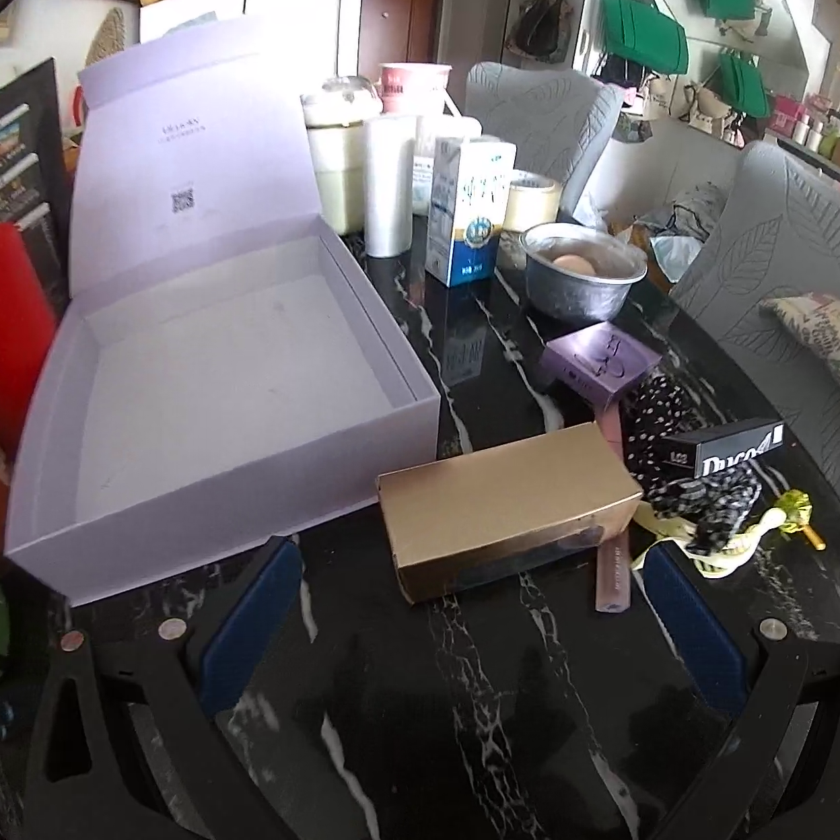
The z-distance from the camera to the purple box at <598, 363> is 23.4cm.
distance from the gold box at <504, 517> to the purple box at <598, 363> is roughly 12.6cm
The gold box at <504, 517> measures 5.2cm across.
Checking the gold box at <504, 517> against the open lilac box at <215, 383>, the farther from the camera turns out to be the open lilac box.
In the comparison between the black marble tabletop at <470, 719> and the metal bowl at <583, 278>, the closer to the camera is the black marble tabletop.
